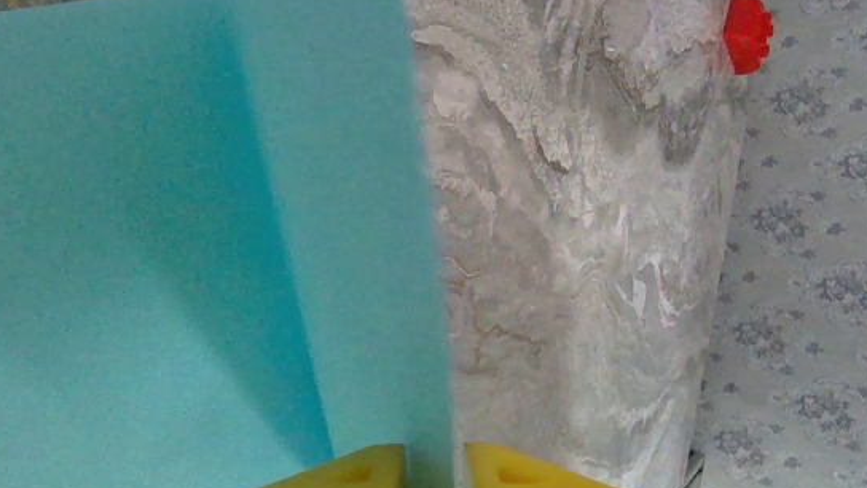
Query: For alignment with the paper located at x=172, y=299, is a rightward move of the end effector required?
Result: No
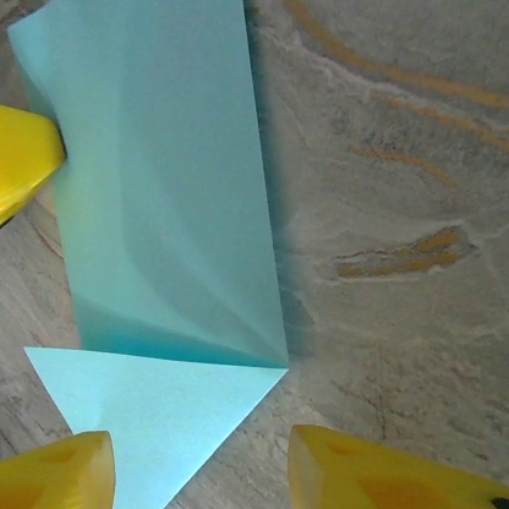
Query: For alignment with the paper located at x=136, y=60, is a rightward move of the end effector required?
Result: No
